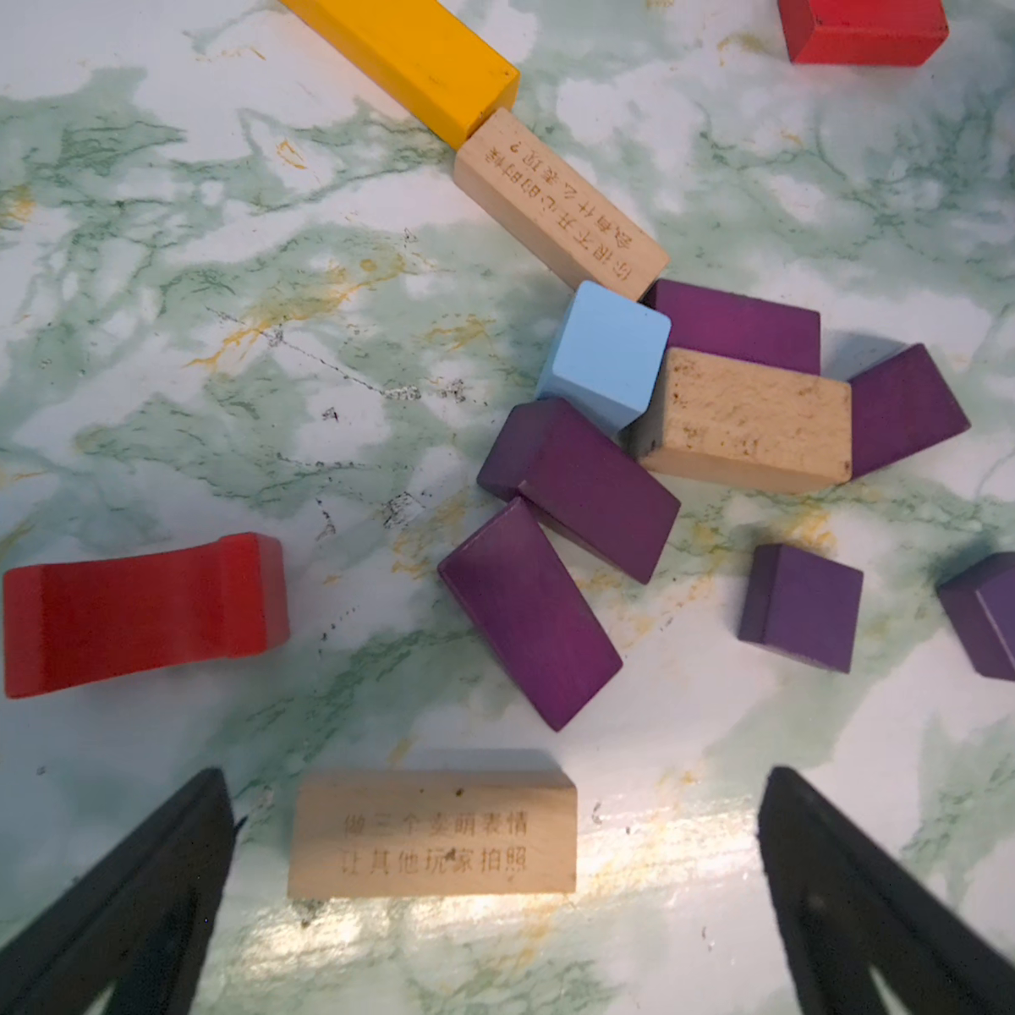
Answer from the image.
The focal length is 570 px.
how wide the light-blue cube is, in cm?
3.2 centimetres
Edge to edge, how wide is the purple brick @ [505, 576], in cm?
3.0 centimetres
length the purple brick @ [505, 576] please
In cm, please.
6.2 centimetres
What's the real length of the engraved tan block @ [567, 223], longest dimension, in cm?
7.5 centimetres
